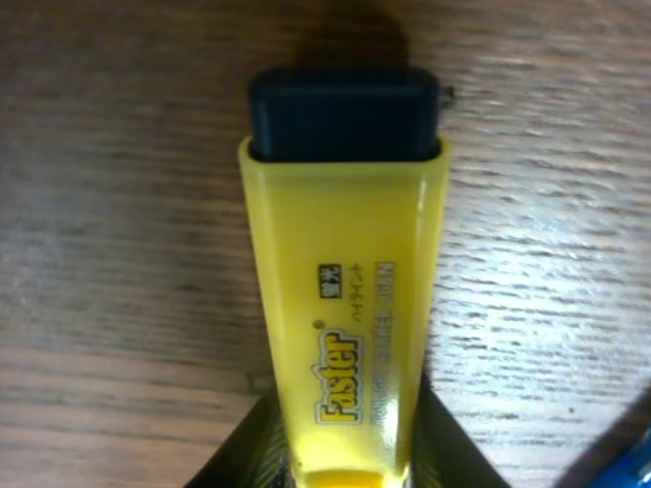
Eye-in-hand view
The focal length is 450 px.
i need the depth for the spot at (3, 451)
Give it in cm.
11.4
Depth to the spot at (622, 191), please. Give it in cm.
6.6
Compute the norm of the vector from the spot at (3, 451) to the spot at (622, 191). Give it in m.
0.145
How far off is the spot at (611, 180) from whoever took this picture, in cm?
6.5
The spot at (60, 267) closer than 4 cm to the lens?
no
